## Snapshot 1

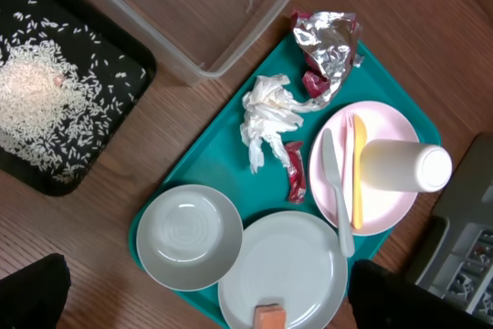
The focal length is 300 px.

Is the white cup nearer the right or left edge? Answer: right
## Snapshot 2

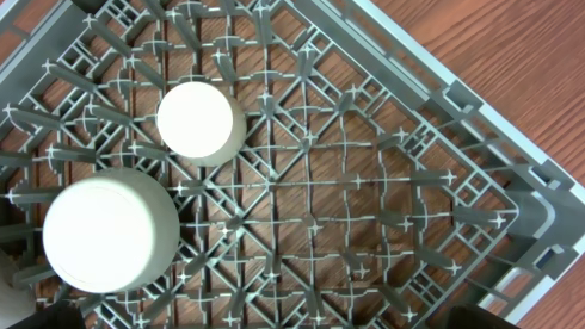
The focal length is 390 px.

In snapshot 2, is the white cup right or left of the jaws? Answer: left
